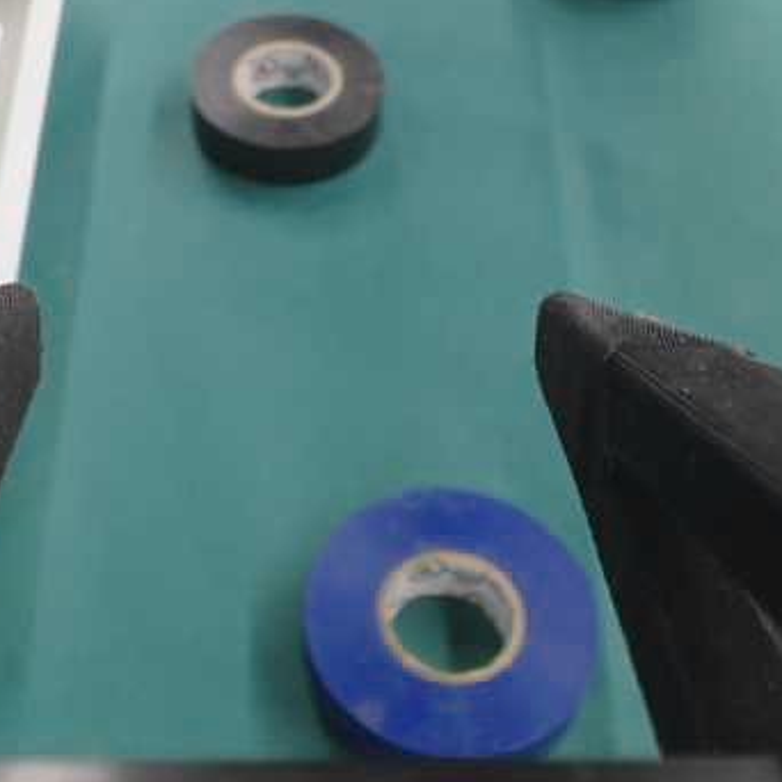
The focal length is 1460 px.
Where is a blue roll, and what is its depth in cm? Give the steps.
Location: (437, 540)
Endpoints: (305, 624), (595, 624)
Span in pixels = 595 − 305 = 290 px
Actual span ≈ 7.4 cm
Distance from the camera = focal length × actual span / span in pixels = 1460 × 7.4 / 290 = 37.3 cm
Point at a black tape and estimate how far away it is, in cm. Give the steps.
Location: (289, 85)
Endpoints: (195, 99), (380, 99)
Span in pixels = 380 − 195 = 185 px
Actual span ≈ 6.3 cm
Distance from the camera = focal length × actual span / span in pixels = 1460 × 6.3 / 185 = 49.7 cm
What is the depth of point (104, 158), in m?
0.496
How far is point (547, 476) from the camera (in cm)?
41.8
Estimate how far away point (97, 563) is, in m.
0.396
